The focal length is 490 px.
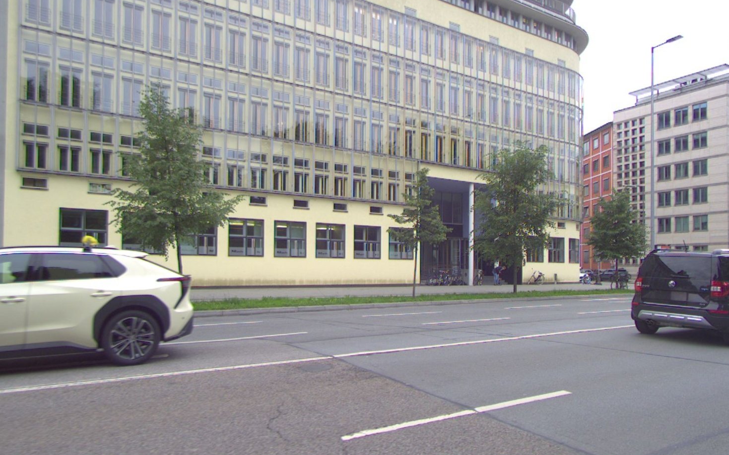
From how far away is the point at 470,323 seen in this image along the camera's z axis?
34.7 feet

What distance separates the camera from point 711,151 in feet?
182

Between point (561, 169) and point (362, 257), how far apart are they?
19764 mm

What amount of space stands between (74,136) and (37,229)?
5.02m

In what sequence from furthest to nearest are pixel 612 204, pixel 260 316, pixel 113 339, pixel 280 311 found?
pixel 612 204, pixel 280 311, pixel 260 316, pixel 113 339

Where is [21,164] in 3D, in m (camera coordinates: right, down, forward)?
(-14.67, -2.57, 20.68)

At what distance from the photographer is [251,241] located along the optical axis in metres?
26.0

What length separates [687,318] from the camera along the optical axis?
26.9 feet

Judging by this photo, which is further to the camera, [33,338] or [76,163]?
[76,163]

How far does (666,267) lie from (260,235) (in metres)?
20.5

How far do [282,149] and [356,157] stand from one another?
185 inches

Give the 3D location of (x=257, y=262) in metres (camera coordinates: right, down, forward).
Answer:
(-5.73, 1.79, 25.79)

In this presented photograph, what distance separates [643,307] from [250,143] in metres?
21.3

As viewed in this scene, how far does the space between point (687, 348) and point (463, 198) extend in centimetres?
3121

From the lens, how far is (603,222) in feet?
92.5

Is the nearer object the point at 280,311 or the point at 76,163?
the point at 280,311

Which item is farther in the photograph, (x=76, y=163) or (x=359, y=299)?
(x=76, y=163)

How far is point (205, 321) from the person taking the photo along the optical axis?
22.9 feet

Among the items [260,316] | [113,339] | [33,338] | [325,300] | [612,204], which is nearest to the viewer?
[33,338]

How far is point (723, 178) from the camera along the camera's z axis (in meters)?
54.6

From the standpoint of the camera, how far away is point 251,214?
25.9m

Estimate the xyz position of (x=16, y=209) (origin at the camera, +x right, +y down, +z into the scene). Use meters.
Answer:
(-14.72, -0.71, 20.33)

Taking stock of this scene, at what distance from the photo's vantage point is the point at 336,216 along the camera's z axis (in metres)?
28.6
